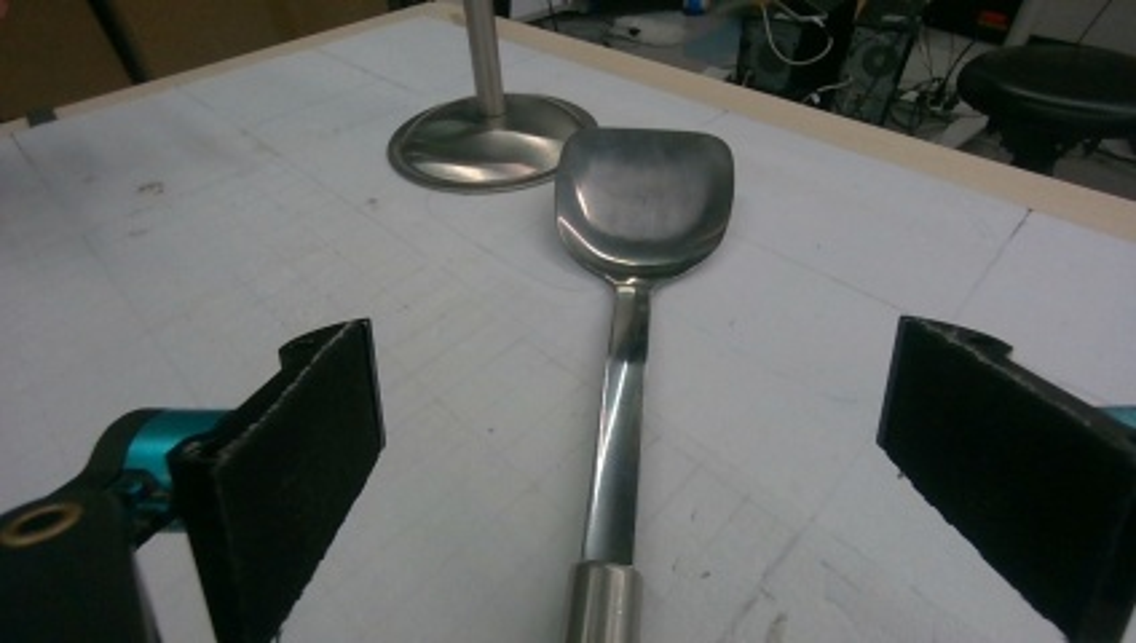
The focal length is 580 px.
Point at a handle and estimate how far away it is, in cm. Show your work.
Position in the image: (604, 598)
Edges: (572, 602), (639, 602)
Size in pixels = 639 - 572 = 67 px
Physical size ~ 1.9 cm
Distance from the camera = focal length * physical size / size in pixels = 580 * 1.9 / 67 = 16.4 cm
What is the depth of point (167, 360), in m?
0.264
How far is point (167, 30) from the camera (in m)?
1.317
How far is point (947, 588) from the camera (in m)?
0.177
